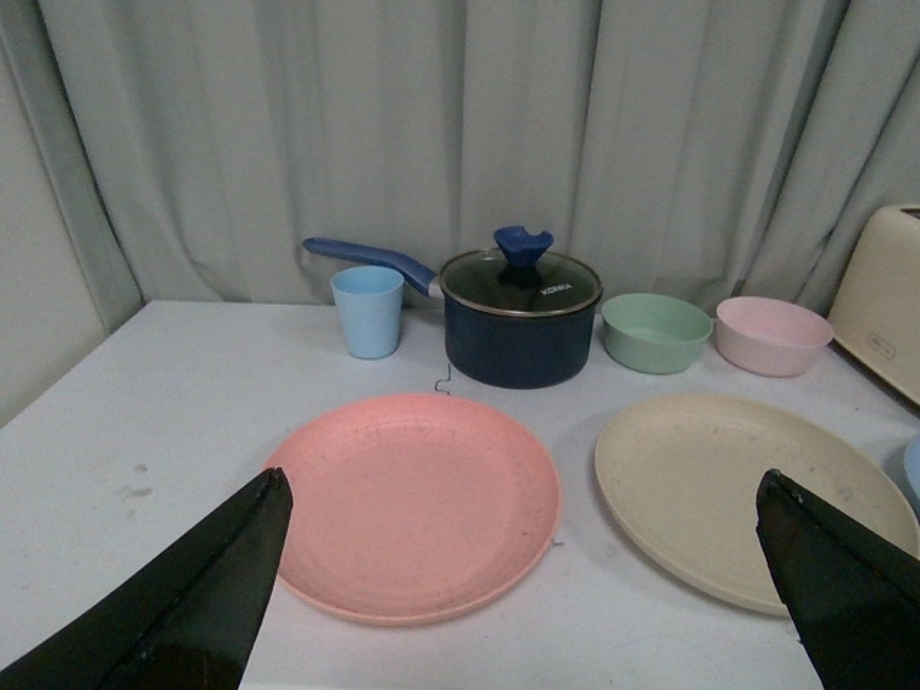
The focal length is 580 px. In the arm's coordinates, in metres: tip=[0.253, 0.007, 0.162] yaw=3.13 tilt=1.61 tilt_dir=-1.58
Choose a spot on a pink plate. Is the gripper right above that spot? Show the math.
Pink plate: pixel (413, 503)
Spot straight below the gripper: below the image
Gap right in the image ≈ -0.036 m
Gap up in the image ≈ 0.259 m
Image right, in the arm's axes = (cos(yaw), sin(yaw)) = (cos(3.13), sin(3.13)) = (-1.000, 0.012)
Image up, in the arm's axes = (-sin(yaw), cos(yaw)) = (-0.012, -1.000)
Move = gap right * image right + gap up * image up = -0.036 * (-1.000, 0.012) + 0.259 * (-0.012, -1.000) = (0.033, -0.259) m
New position = tip + move = (0.253, 0.007) + (0.033, -0.259) = (0.286, -0.252) m
Length of the move = sqrt(0.033^2 + (-0.259)^2) = 0.261 m
Lined up (within 0.02 m)? 0.261 >= 0.02, so no
